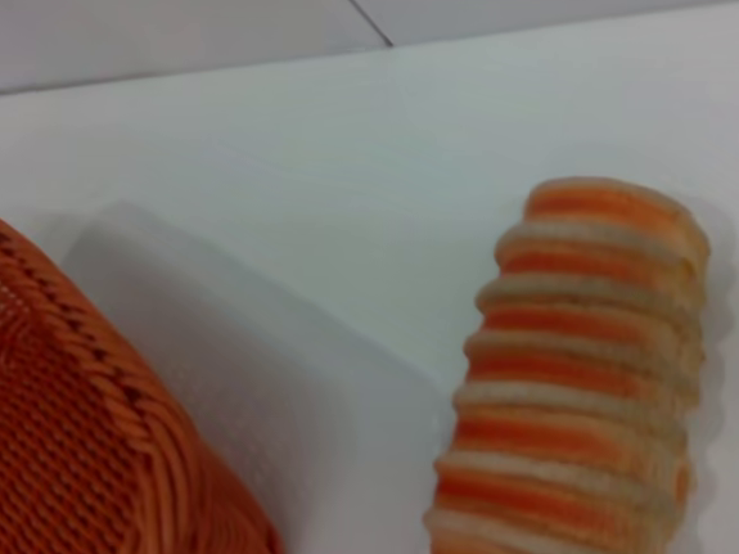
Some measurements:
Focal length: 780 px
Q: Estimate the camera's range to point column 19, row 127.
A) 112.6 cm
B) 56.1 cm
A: B)
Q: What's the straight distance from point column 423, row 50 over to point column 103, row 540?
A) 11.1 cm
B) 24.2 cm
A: B)
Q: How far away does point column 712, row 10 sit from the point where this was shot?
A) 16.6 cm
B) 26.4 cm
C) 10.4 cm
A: B)
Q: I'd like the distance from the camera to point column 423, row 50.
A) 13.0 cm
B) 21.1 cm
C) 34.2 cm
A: C)
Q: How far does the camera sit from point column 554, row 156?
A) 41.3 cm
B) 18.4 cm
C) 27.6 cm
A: C)
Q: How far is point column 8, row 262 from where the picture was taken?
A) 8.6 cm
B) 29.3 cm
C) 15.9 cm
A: B)
